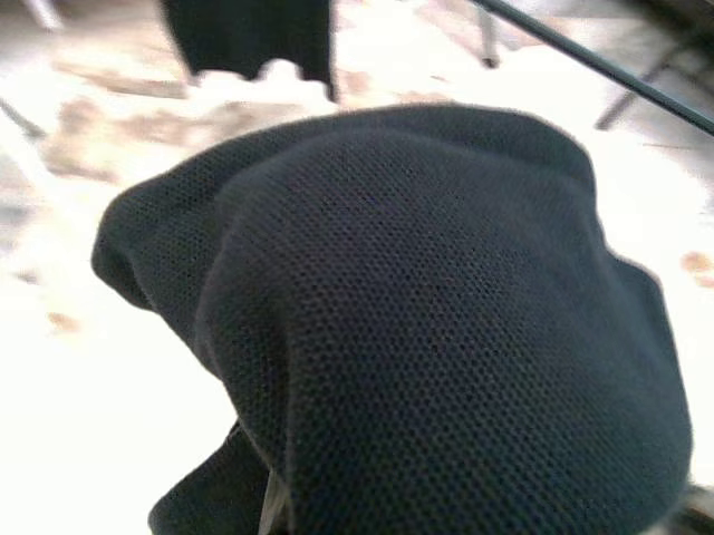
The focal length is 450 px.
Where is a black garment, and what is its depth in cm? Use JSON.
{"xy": [399, 290], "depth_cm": 5.8}
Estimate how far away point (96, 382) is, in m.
0.80
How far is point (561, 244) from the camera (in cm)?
7.5
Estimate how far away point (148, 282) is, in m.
0.08
